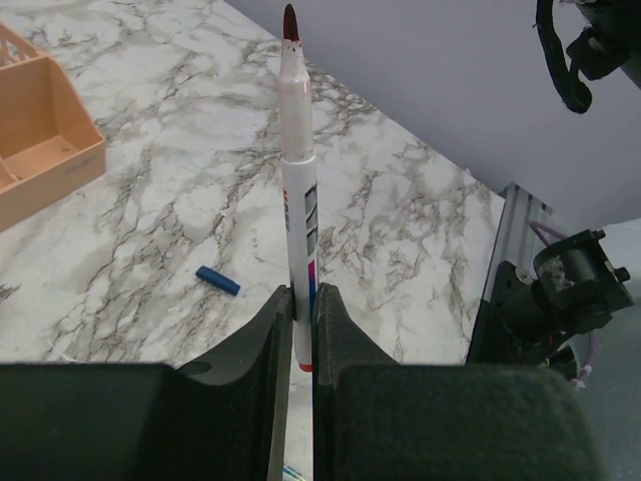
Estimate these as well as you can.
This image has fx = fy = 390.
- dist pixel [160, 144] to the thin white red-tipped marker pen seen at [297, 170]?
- around 15.1 inches
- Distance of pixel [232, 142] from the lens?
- around 19.0 inches
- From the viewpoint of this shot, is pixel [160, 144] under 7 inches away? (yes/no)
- no
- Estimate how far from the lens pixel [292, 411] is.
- around 13.0 inches
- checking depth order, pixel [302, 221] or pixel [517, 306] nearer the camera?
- pixel [302, 221]
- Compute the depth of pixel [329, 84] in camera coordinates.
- around 25.7 inches
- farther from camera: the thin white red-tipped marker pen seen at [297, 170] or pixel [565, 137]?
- pixel [565, 137]
